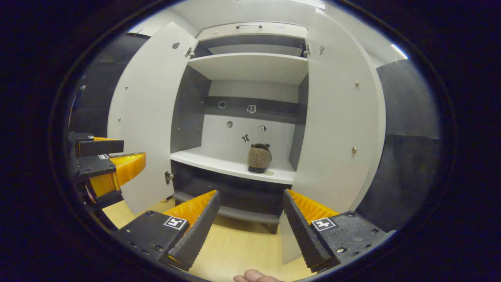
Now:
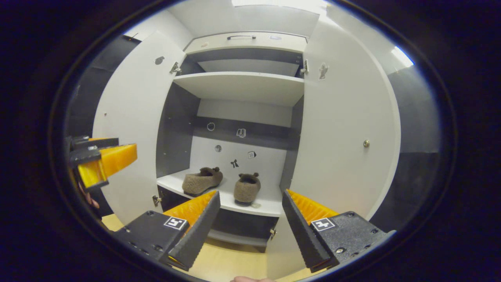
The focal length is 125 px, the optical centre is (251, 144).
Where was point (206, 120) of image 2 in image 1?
[218, 99]
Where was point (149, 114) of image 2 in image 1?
[166, 90]
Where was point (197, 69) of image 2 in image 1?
[207, 54]
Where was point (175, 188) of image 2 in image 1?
[189, 160]
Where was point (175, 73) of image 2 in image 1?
[189, 57]
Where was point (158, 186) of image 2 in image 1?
[171, 161]
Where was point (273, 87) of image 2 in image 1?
[280, 65]
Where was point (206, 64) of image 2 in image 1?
[216, 50]
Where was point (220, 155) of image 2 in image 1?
[231, 130]
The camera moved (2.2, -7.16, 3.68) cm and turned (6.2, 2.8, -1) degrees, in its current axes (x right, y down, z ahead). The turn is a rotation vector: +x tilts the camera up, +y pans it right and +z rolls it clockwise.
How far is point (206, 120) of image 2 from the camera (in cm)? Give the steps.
Match in image 1: (218, 99)
Lens distortion: too large to triangulate
Depth ≈ 62.3 cm
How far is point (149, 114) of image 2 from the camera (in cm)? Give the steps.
Match in image 1: (166, 90)
Lens distortion: too large to triangulate
Depth ≈ 29.6 cm
